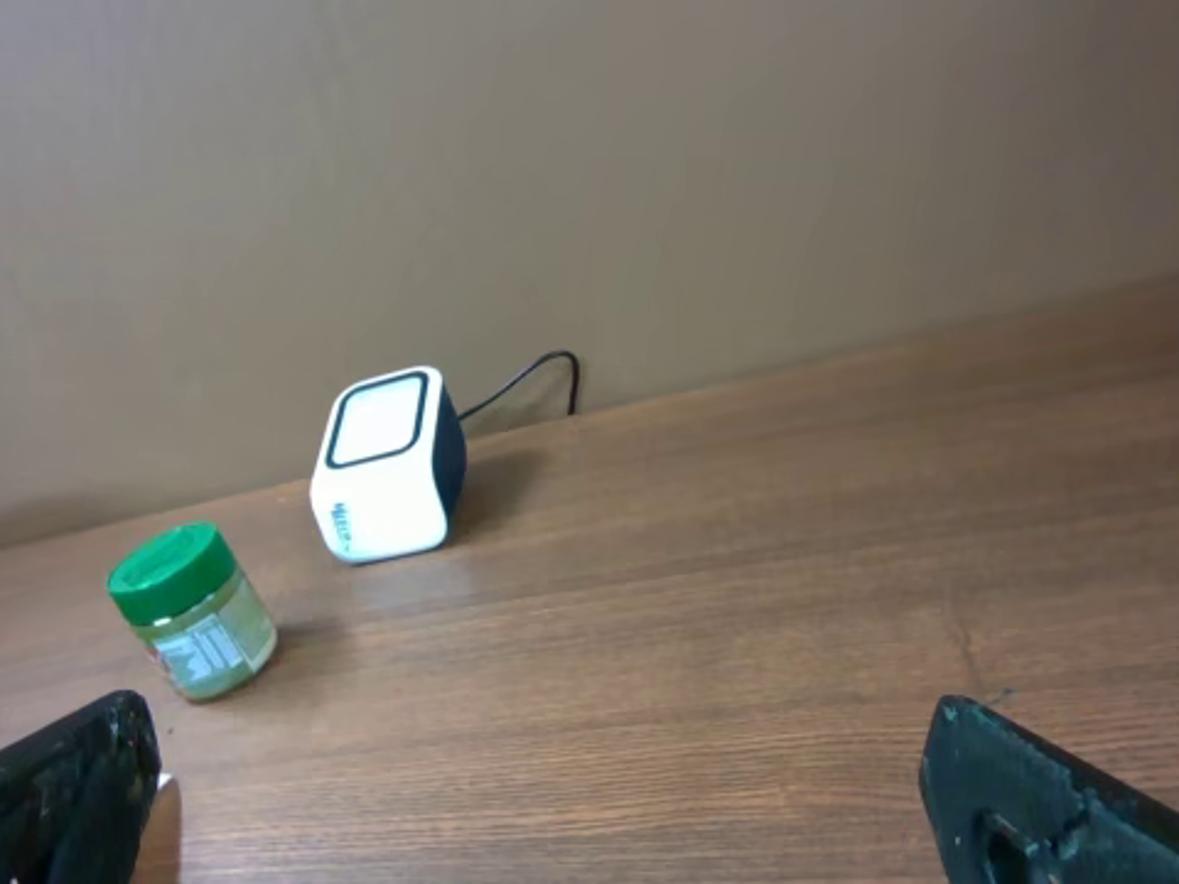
Okay, and how long is the green-lidded jar? Tell me briefly.
Answer: Best guess, 9.8 cm.
Work out how far the white barcode scanner is from the camera's viewpoint. Tell me briefly.
Answer: Approximately 52.3 cm.
